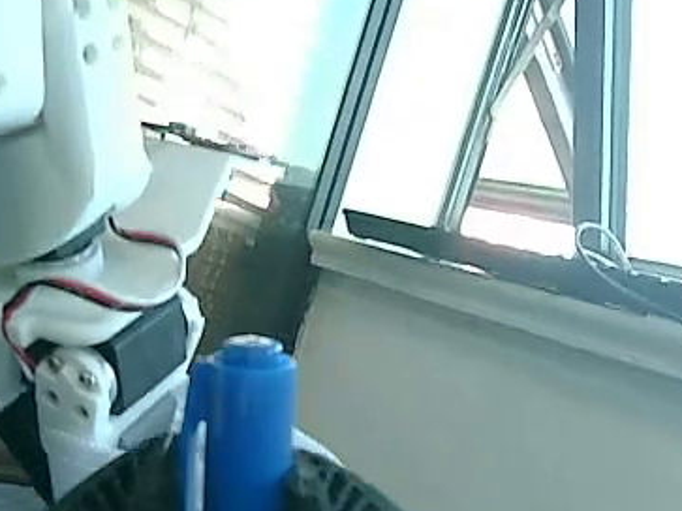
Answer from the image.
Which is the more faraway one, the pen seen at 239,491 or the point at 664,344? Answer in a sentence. The point at 664,344 sits farther back.
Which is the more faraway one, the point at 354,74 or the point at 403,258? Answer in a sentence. The point at 354,74 sits farther back.
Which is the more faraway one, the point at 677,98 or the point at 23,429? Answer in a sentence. The point at 677,98 sits farther back.
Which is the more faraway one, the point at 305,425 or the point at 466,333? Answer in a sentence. The point at 305,425 sits farther back.
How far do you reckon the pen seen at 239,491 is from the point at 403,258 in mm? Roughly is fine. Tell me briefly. Close to 600 mm.
